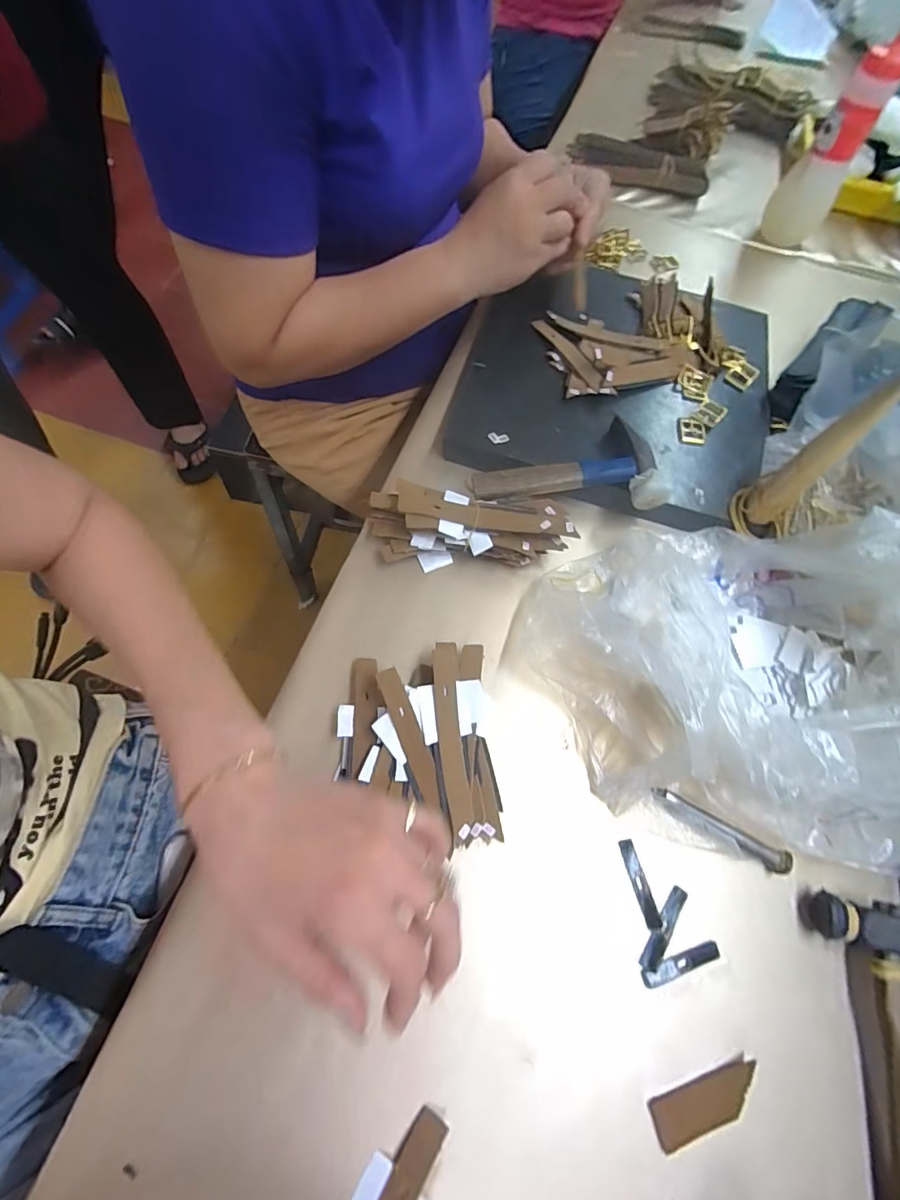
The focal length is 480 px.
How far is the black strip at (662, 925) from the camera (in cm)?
31.0
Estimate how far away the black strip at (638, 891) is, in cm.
32.0
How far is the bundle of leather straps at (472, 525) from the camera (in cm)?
39.7
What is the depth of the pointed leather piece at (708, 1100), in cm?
27.7
